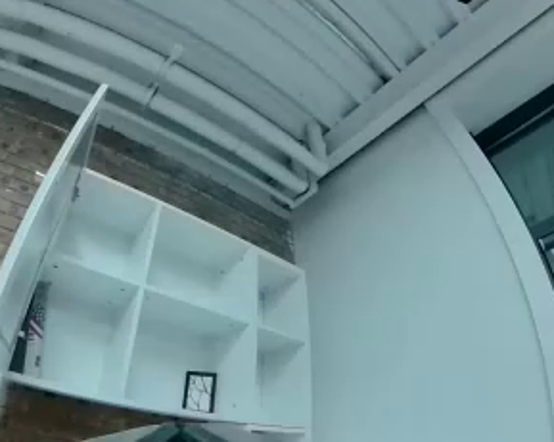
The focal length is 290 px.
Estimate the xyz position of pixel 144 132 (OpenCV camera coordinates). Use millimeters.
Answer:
(-669, -500, 1445)

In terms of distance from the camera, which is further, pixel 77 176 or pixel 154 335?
pixel 154 335

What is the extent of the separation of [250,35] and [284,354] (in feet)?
5.088

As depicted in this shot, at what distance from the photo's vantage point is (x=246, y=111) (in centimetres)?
138.0

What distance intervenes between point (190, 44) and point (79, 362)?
1592 mm

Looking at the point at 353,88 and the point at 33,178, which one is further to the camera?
the point at 353,88

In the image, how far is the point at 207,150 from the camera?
1530mm

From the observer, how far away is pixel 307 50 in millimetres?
1580

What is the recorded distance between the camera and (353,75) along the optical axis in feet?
5.638

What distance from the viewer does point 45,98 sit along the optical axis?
3.721 ft

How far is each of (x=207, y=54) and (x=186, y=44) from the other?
0.122 metres

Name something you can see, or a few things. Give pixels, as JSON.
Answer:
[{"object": "door", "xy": [43, 243]}]

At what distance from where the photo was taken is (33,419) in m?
0.492

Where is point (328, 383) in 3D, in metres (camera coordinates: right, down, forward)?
(0.292, 0.766, 1.317)

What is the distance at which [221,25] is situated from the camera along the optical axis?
1.404 metres

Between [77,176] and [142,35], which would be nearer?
[77,176]

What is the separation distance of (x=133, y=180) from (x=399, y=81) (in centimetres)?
154.6

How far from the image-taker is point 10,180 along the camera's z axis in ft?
2.658
